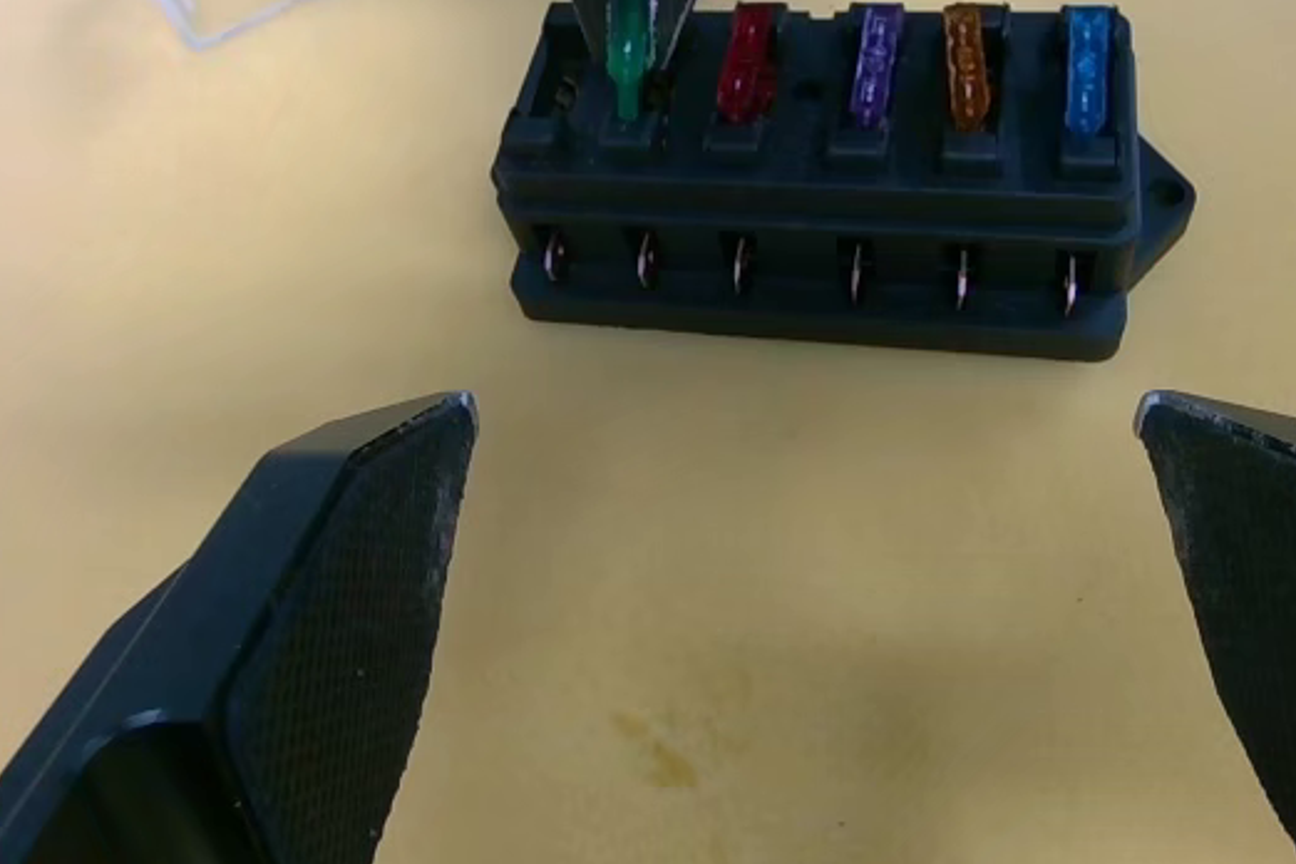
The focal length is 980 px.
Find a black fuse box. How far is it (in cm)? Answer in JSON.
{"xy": [1006, 237], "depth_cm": 13.4}
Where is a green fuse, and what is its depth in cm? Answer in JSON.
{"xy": [626, 40], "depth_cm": 13.2}
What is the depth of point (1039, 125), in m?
0.136
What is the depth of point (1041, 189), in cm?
13.0
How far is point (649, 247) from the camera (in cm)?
14.7
